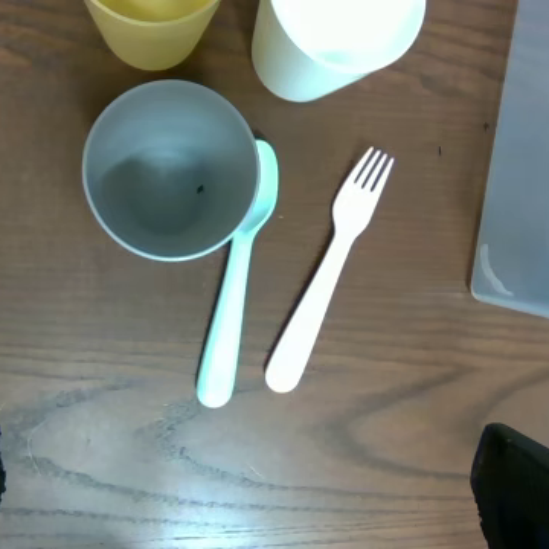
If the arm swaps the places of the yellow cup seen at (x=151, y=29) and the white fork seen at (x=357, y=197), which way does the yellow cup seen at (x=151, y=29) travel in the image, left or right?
Right.

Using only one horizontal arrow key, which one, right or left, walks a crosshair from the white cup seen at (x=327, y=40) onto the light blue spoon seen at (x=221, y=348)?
Left.

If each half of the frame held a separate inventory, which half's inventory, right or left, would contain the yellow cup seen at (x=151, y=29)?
Left.

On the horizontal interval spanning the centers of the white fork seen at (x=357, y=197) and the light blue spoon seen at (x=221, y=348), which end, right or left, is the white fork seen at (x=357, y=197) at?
Right.

